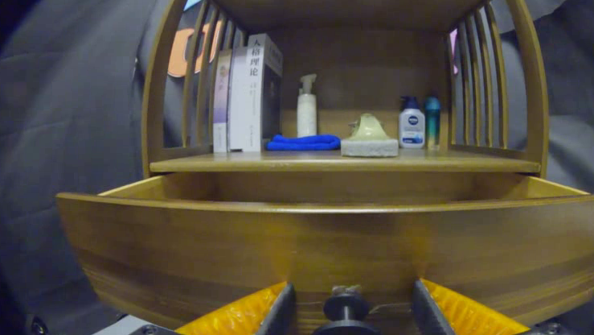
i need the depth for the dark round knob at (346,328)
Roughly 92 mm
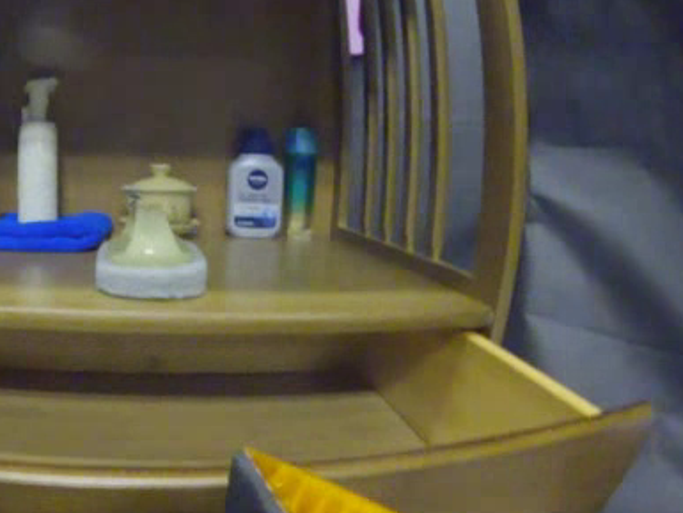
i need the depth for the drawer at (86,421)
Roughly 364 mm
